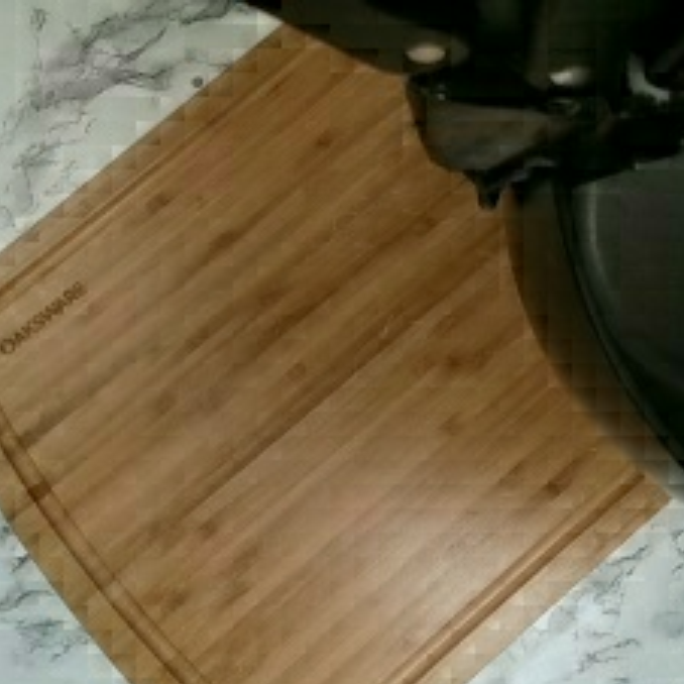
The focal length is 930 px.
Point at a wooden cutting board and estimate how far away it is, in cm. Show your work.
Pixel: (292, 440)
Edge pixels: (97, 176), (485, 660)
Apparent size = √((485 − 97)² + (660 − 176)²) = 620 px
True size ≈ 29.6 cm
Depth = focal length × true size / apparent size = 930 × 29.6 / 620 = 44.4 cm
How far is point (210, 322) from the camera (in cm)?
44.6
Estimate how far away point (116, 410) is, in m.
0.442
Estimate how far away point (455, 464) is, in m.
0.427
